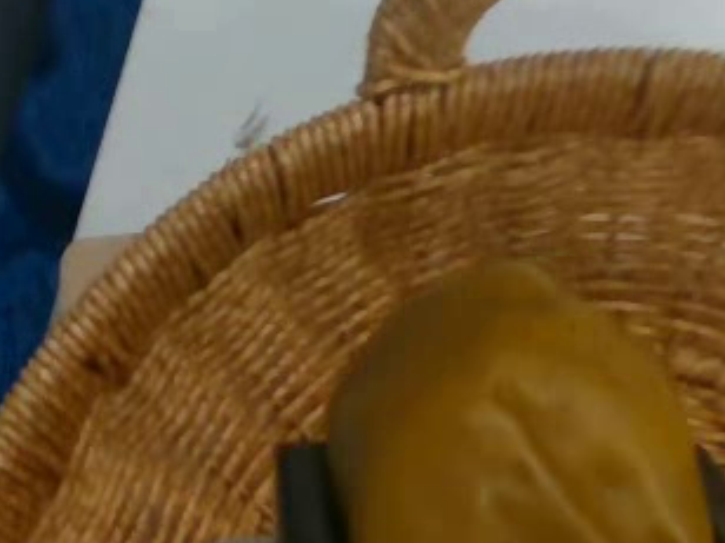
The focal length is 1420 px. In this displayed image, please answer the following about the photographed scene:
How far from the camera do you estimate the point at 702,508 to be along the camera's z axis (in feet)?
0.507

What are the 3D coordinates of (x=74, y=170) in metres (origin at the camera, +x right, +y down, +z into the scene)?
(-0.142, -0.050, 0.691)

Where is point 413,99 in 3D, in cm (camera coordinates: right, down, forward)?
(1.0, -3.6, 29.5)

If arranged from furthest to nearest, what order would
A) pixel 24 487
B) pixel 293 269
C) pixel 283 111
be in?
pixel 283 111 > pixel 293 269 > pixel 24 487

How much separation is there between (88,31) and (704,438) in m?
0.430

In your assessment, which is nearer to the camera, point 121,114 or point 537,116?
point 537,116

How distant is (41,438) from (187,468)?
0.042 metres

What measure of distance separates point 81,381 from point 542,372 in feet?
0.515

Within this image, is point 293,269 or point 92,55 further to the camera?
point 92,55

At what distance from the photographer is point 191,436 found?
31.7cm

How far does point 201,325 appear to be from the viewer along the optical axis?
1.017 ft

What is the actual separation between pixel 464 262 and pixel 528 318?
6.45 inches

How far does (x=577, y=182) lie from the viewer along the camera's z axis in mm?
319

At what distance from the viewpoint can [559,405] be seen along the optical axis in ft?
0.504

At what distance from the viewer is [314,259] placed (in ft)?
1.040

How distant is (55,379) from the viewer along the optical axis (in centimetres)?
28.7

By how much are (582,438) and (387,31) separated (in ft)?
0.496

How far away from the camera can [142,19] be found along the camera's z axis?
40.3 cm

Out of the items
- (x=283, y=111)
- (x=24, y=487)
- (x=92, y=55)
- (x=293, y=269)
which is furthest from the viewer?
(x=92, y=55)

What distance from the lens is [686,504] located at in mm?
152

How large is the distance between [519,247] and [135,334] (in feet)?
0.299

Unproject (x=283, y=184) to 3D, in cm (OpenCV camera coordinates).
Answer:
(-1.7, -1.8, 30.0)

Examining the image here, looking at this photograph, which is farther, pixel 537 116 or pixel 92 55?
pixel 92 55
